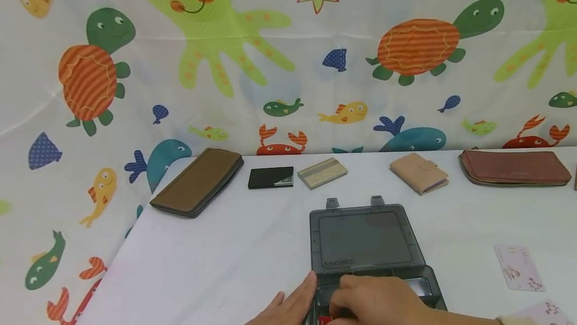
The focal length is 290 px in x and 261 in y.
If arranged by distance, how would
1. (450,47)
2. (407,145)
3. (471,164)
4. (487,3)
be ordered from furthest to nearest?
(407,145), (471,164), (450,47), (487,3)

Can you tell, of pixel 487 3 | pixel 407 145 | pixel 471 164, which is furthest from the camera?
pixel 407 145

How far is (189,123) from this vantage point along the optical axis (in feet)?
2.266

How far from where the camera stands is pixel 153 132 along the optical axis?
2.223ft

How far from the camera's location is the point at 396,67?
55.1cm

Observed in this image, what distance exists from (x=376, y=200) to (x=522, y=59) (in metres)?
0.402

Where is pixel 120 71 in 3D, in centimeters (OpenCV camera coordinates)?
(-29.5, -17.8, 57.6)

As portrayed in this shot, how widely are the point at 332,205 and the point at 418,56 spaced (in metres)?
0.353

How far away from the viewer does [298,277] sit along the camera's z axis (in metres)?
0.447

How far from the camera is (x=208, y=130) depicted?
0.700 metres

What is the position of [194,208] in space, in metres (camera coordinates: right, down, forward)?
(-0.180, 0.101, 0.583)

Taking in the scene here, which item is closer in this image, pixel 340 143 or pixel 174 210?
pixel 174 210

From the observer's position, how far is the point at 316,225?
533mm

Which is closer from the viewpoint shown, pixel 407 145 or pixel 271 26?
pixel 271 26

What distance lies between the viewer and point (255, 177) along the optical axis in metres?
0.649

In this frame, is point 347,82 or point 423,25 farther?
point 347,82

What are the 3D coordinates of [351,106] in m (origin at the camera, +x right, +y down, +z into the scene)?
(0.136, -0.133, 0.619)

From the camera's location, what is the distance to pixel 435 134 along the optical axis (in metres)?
0.653

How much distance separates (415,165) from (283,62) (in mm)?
356

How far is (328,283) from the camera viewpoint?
1.414ft

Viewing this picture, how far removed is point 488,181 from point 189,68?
0.634 m

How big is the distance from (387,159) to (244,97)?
13.49 inches

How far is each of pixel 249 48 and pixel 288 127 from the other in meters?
0.198
